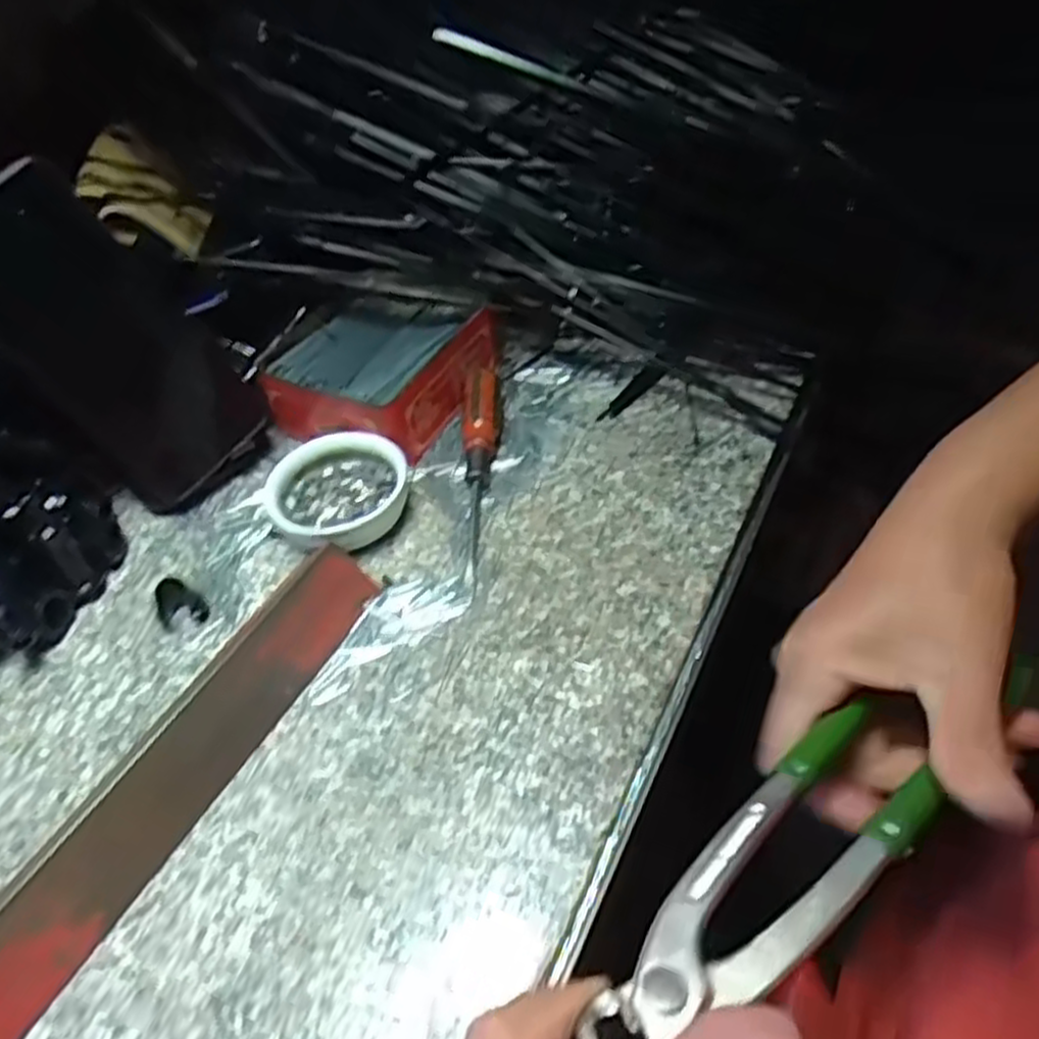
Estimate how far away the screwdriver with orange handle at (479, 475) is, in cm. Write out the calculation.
Opposite edges: (476, 368), (475, 588)
Physical span ~ 11.7 cm
Span in pixels = sqrt((476 - 475)**2 + (588 - 368)**2) = 220 px
Focal length ~ 810 px
Distance from the camera = focal length * physical span / span in pixels = 810 * 11.7 / 220 = 43.1 cm
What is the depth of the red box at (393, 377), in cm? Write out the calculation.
Opposite edges: (262, 373), (494, 367)
Physical span ~ 13.8 cm
Span in pixels = sqrt((494 - 262)**2 + (373 - 367)**2) = 232 px
Distance from the camera = focal length * physical span / span in pixels = 810 * 13.8 / 232 = 48.2 cm
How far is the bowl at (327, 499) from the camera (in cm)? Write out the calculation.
Opposite edges: (261, 492), (408, 492)
Physical span ~ 7.7 cm
Span in pixels = 408 - 261 = 147 px
Distance from the camera = focal length * physical span / span in pixels = 810 * 7.7 / 147 = 42.4 cm
